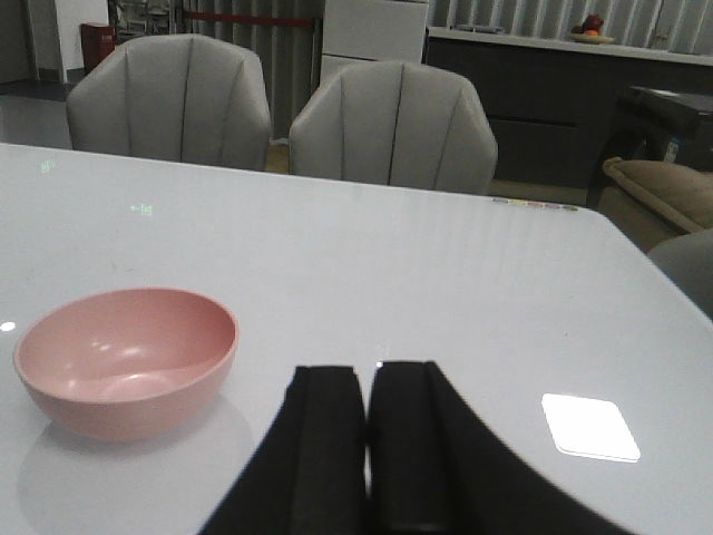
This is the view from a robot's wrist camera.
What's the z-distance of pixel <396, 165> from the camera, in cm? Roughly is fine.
Approximately 135 centimetres.
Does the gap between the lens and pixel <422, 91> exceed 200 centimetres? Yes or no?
No.
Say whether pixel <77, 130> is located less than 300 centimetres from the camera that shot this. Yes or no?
Yes.
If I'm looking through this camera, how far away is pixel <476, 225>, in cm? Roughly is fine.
Approximately 78 centimetres.
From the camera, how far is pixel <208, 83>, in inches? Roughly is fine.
Approximately 54 inches.
